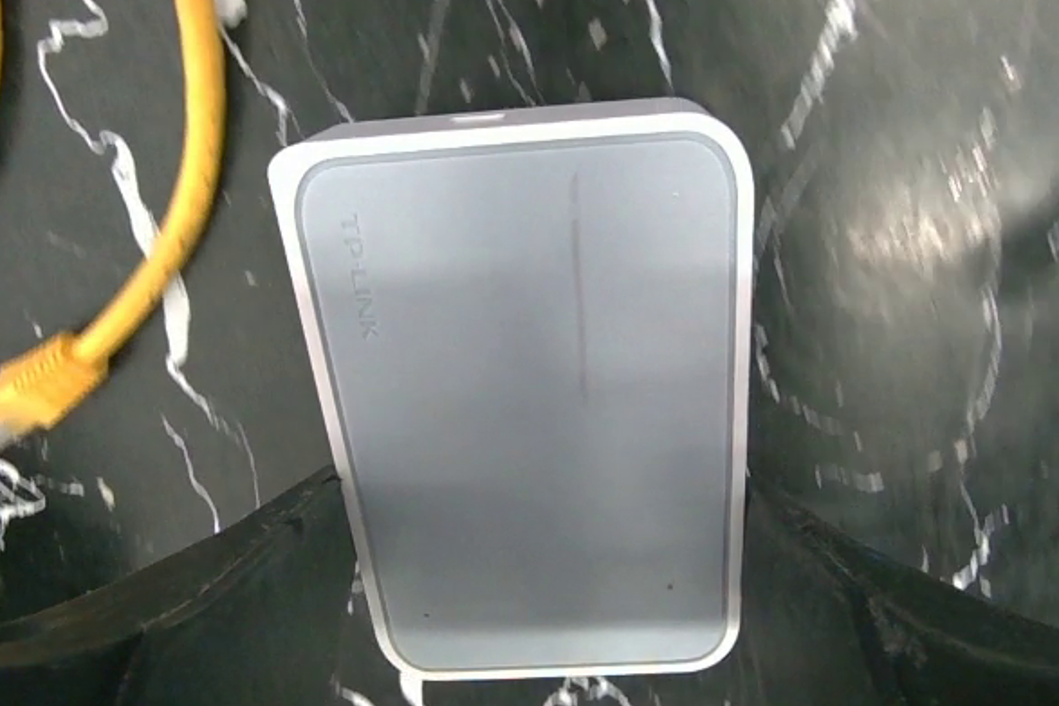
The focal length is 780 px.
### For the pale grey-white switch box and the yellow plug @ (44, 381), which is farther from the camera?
The yellow plug

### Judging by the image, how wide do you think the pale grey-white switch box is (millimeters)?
Roughly 67 millimetres

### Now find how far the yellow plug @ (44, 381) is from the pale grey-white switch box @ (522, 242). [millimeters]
Roughly 121 millimetres

